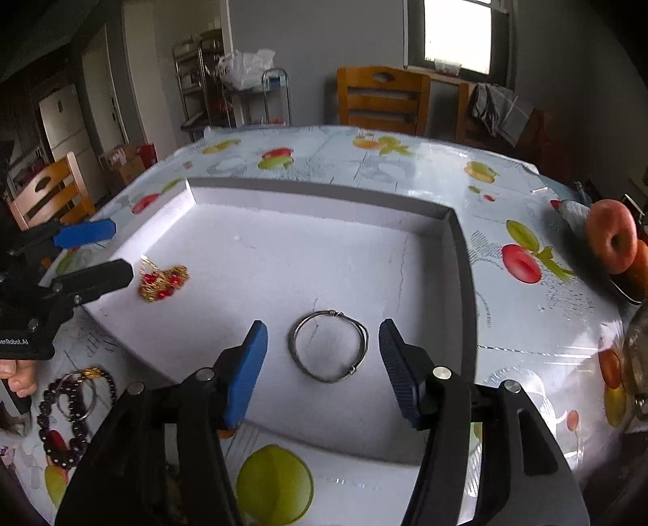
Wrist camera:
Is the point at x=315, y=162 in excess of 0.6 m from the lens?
no
